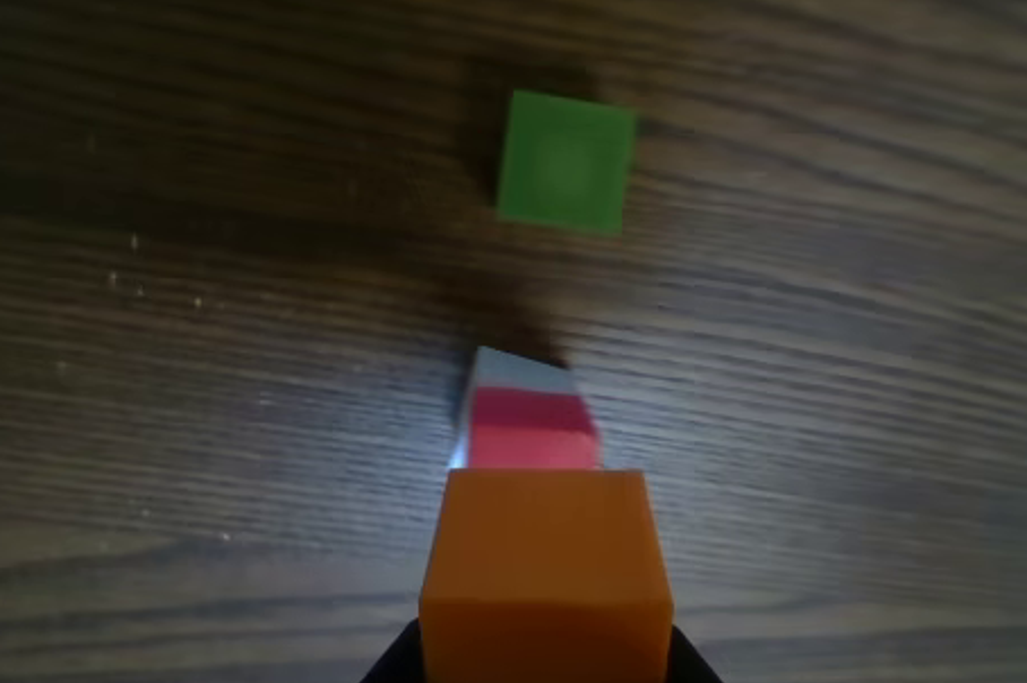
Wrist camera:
Seen from the camera, the green cube seen at x=573, y=136 lies at a depth of 15 centimeters.
The orange cube seen at x=546, y=586 sits 8 centimeters from the camera.
Straight-line distance, the orange cube seen at x=546, y=586 to the green cube seen at x=573, y=136: 10 centimeters.
